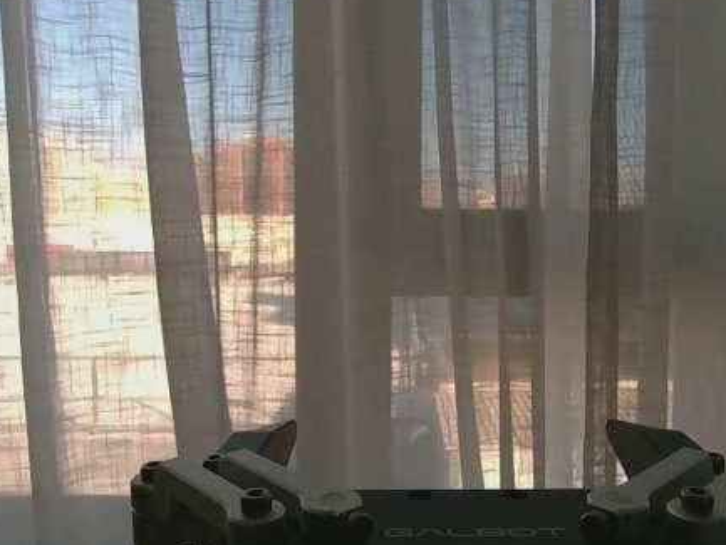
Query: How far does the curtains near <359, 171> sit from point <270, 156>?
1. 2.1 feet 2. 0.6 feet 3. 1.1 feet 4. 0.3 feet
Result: 3
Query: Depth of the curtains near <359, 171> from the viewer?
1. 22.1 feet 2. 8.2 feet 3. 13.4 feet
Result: 2
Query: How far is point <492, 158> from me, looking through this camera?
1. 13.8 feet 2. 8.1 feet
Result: 2
